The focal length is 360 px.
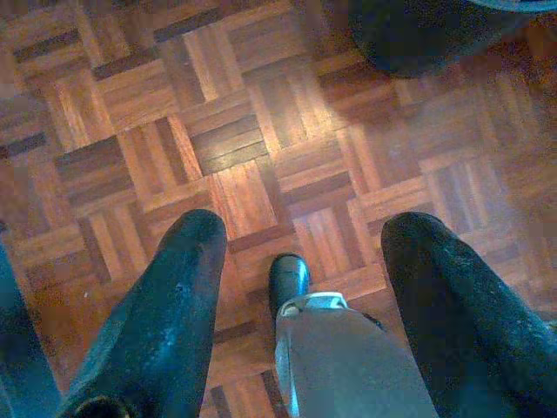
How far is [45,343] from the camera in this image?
64.6 cm

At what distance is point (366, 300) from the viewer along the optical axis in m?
0.647

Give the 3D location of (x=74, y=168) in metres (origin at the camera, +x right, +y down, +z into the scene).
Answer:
(-0.381, -0.076, 0.647)

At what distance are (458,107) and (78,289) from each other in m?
0.786

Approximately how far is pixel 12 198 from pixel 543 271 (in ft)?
3.311

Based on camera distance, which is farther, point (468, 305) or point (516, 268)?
point (516, 268)

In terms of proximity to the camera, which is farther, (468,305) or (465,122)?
(465,122)

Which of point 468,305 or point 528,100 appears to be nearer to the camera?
point 468,305

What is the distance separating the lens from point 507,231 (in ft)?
2.118

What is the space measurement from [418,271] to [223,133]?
1.954 feet

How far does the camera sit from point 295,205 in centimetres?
64.6

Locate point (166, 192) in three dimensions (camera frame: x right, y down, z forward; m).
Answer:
(-0.207, -0.030, 0.647)

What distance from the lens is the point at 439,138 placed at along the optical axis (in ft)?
2.113

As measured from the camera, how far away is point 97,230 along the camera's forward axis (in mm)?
648

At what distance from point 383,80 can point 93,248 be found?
624mm

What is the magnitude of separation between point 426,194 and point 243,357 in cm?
46.0

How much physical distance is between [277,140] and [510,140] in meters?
0.438

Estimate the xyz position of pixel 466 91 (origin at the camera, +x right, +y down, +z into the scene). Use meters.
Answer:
(0.351, -0.219, 0.641)

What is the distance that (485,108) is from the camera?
0.641 meters

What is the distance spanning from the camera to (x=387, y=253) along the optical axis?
10.5 centimetres

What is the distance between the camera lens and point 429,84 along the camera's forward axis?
0.641 metres
